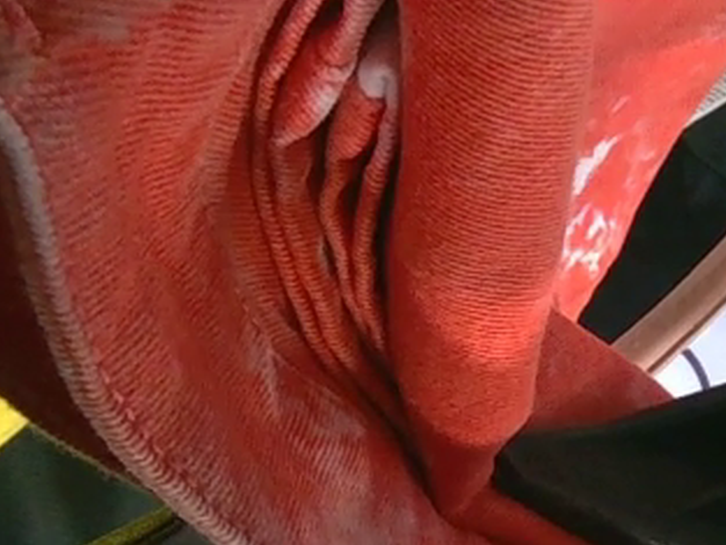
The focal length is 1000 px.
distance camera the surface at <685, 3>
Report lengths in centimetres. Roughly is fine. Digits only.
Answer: 26
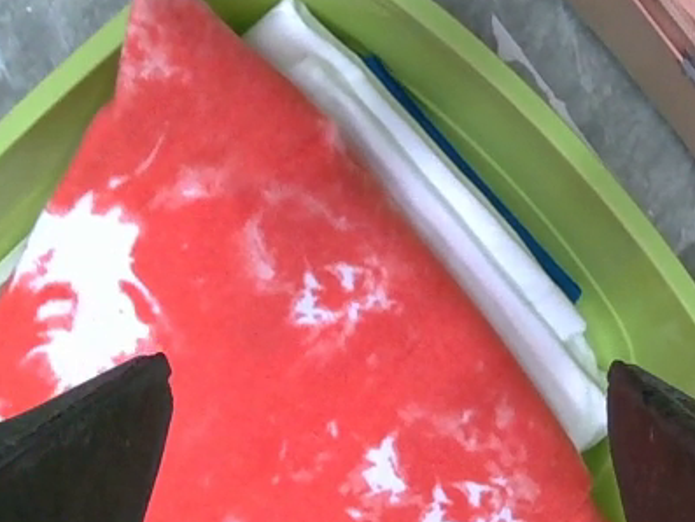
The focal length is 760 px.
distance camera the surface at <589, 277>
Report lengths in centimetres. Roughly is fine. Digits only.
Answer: 32
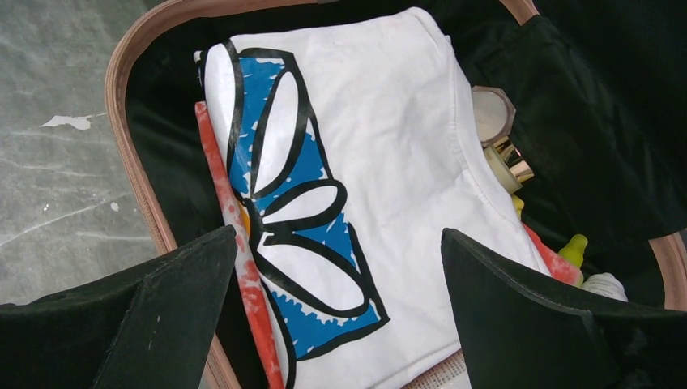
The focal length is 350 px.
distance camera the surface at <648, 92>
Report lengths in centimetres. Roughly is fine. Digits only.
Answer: 33
